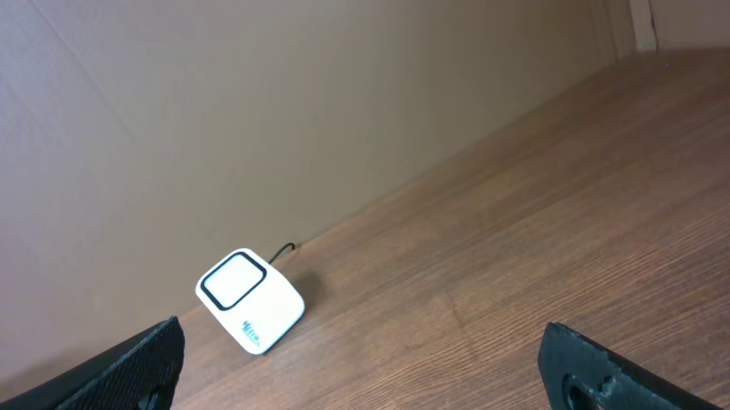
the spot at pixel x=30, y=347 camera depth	654 mm.
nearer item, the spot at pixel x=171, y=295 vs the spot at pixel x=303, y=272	The spot at pixel x=303, y=272.
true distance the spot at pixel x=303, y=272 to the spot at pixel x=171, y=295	275 mm.
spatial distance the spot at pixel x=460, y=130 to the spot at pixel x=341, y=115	201 mm.
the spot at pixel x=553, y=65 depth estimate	600 mm.
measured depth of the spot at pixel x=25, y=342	649 mm.
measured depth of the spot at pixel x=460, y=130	619 mm.
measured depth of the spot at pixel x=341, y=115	581 mm.
